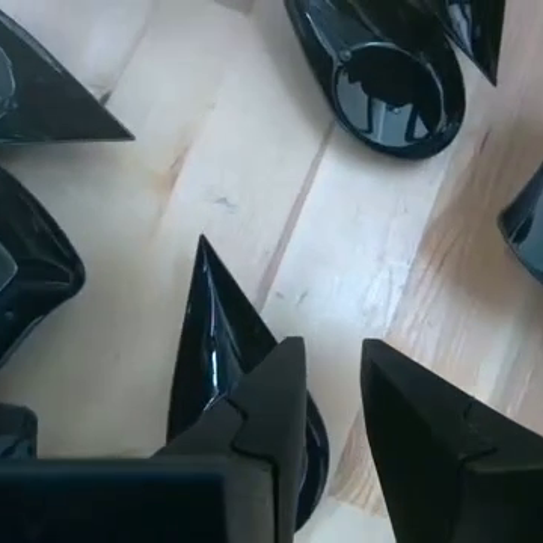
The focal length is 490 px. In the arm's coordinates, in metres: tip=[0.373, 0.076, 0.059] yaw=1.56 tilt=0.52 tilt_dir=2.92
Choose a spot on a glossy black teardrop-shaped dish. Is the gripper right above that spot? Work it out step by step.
Glossy black teardrop-shaped dish: at (214, 340)
Going straight down, the gripper lands at: (297, 350)
Error right in the picture ≈ -0.027 m
Error up in the picture ≈ 0.004 m
Picture right, in the arm's axes = (cos(yaw), sin(yaw)) = (cos(1.56), sin(1.56)) = (0.011, 1.000)
Picture up, in the arm's axes = (-sin(yaw), cos(yaw)) = (-1.000, 0.011)
Move = error right · picture right + error up · picture up = -0.027 · (0.011, 1.000) + 0.004 · (-1.000, 0.011) = (-0.004, -0.027) m
Target = tip + move = (0.373, 0.076) + (-0.004, -0.027) = (0.369, 0.049) m
Distance to move = √((-0.004)² + (-0.027)²) = 0.027 m
Lined up (within 0.02 m)? 0.027 ≥ 0.02, so no
